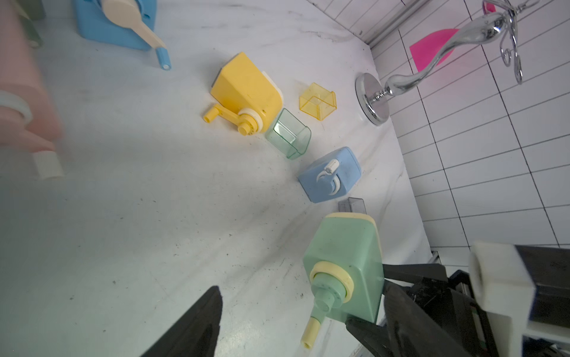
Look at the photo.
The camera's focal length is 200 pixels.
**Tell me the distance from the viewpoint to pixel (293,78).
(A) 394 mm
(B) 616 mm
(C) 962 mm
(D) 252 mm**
A

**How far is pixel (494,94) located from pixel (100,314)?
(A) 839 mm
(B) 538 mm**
A

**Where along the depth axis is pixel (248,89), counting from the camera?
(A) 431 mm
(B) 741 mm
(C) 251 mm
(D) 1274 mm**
C

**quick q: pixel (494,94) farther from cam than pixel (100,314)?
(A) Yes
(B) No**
A

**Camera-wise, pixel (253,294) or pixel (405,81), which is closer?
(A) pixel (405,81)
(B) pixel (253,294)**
B

